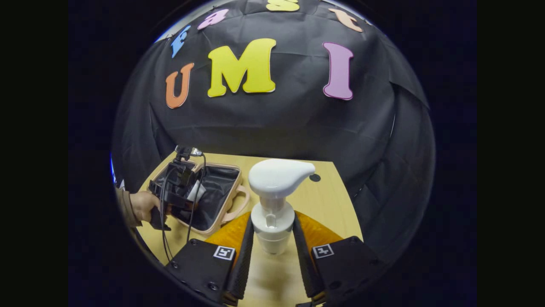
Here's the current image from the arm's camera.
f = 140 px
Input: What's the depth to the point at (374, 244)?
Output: From the viewpoint of this photo, the point at (374, 244) is 644 mm away.
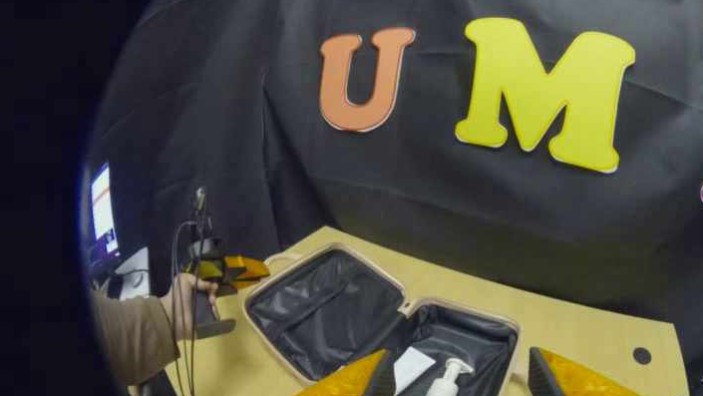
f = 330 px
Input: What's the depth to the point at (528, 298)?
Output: From the viewpoint of this photo, the point at (528, 298) is 637 mm away.
